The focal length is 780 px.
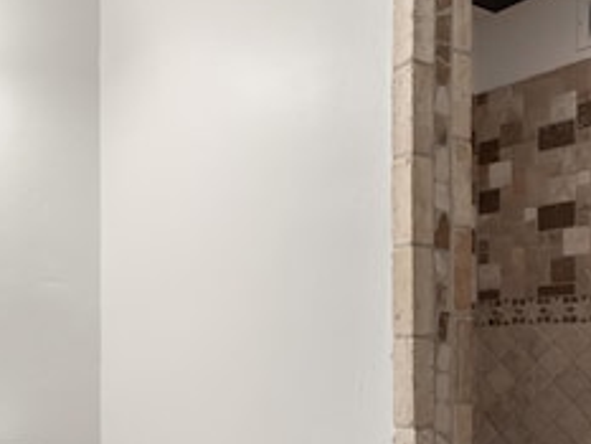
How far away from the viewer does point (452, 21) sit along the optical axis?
1.51 m

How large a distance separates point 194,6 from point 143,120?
0.35 meters

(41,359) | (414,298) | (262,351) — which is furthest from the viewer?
(41,359)

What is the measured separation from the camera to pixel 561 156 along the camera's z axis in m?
3.22

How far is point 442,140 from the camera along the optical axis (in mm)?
1479

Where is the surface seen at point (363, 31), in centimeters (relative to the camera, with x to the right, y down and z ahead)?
(12, -35, 157)

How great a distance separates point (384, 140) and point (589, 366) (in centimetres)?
191

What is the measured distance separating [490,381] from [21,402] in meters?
2.02

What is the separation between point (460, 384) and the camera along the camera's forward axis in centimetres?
144

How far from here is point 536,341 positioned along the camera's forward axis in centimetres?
321

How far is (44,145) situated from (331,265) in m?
1.08

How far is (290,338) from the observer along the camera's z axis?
1.67 meters

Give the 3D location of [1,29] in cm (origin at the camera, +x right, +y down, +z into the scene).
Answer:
(-85, -56, 218)

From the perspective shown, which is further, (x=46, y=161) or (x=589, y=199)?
(x=589, y=199)

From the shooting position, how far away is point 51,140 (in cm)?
226

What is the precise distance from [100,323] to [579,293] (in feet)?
5.95

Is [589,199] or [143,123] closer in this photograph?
[143,123]

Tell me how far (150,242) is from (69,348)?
432 mm

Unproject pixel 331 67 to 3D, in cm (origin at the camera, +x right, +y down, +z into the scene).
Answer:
(6, -30, 163)

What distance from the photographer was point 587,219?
3123 millimetres

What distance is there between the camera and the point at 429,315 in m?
1.42

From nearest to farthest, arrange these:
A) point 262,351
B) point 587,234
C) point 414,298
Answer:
point 414,298 → point 262,351 → point 587,234

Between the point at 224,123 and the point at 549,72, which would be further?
the point at 549,72
